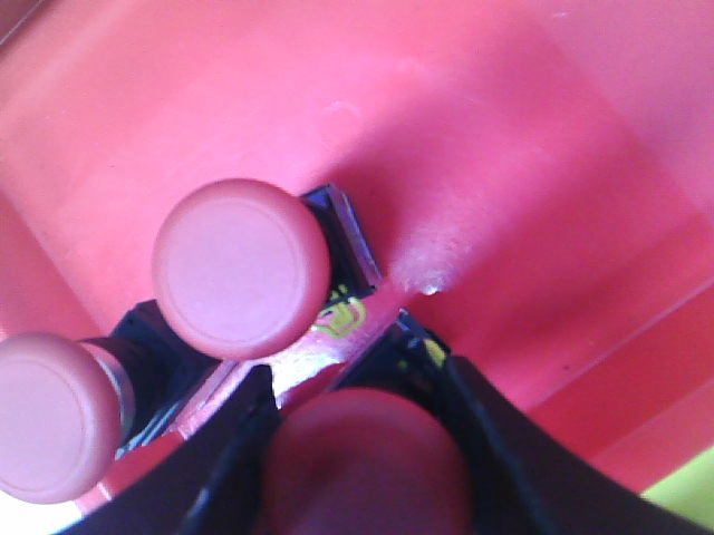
How wide does the hand have to open to take the red-capped button near (241, 253)?
a. 8.1 in
b. 2.5 in
c. 1.4 in
d. 4.5 in
Answer: c
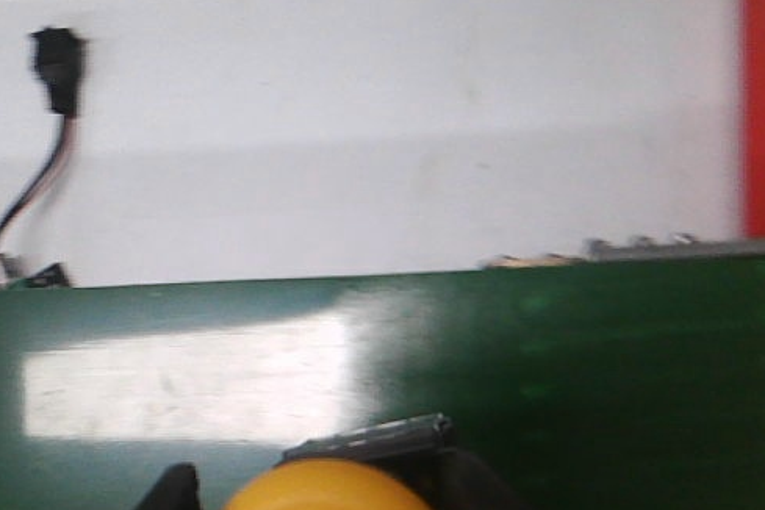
How wide does the hand have to open to take the small black connector near (60, 47)? Measure in inches.
Answer: 0.8 in.
